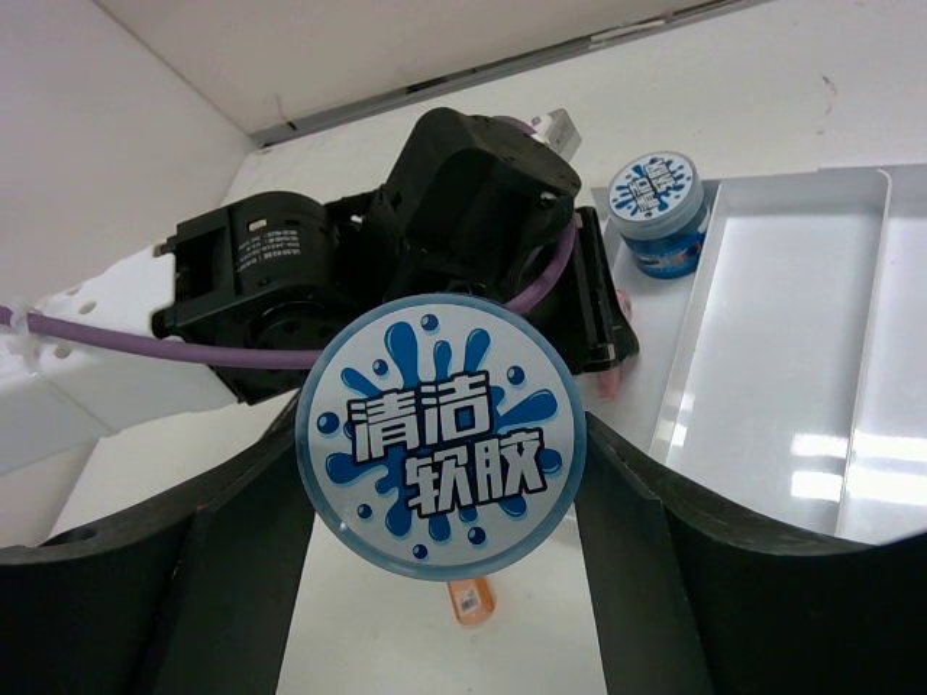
What gripper opening do I need for the blue-labelled jar at (658, 201), in cm?
6.0
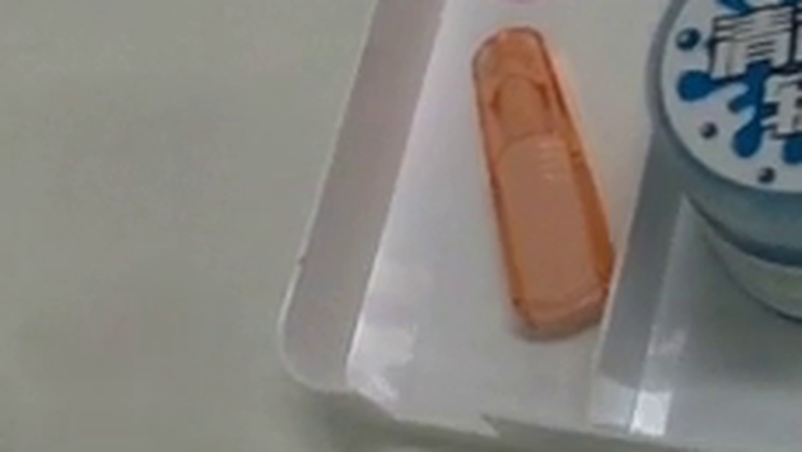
What gripper opening do I need for the orange translucent stick at (555, 229), in cm?
2.4
